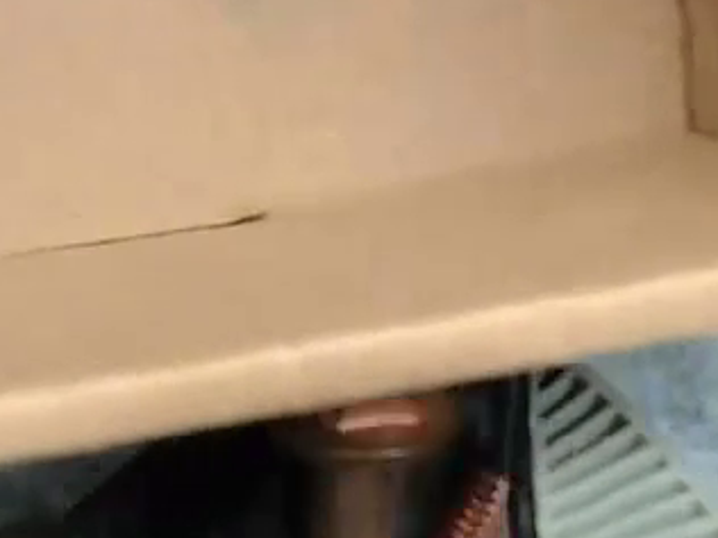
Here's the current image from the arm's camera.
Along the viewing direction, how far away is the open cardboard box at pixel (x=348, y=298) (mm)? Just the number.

76

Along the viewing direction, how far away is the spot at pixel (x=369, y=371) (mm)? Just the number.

68

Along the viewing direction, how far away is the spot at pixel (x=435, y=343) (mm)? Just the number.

68

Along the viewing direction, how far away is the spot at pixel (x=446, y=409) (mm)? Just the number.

111

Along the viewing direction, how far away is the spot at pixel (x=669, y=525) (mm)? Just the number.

94

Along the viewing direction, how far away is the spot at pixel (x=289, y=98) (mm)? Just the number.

112

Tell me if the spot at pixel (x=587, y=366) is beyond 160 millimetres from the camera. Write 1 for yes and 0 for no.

0

